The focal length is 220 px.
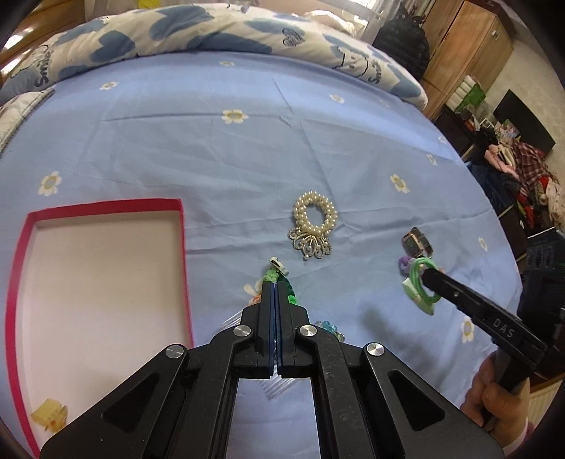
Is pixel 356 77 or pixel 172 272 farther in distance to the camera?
pixel 356 77

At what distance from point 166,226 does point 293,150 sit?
21.7 cm

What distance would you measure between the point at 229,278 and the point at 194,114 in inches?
11.08

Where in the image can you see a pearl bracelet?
(314, 220)

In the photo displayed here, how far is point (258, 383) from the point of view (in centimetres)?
15.1

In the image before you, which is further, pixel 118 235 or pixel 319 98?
pixel 319 98

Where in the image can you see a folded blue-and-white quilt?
(212,32)

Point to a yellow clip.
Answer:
[49, 415]

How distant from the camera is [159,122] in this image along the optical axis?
0.932 ft

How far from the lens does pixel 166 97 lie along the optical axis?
324mm

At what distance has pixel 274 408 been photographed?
0.461 feet

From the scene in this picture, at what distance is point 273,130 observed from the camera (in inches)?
13.21

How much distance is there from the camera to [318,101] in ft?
1.50

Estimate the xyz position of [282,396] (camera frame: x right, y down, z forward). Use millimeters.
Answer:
(9, 140, 148)

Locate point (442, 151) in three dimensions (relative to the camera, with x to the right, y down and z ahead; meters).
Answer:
(0.654, -0.314, 0.607)

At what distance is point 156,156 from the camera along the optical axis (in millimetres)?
249

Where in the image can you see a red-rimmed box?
(182, 246)

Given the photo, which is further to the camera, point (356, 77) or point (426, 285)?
point (356, 77)

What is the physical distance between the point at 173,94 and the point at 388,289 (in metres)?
0.49

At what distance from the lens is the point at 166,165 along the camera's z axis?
247 mm

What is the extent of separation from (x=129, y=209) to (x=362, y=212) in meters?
0.29
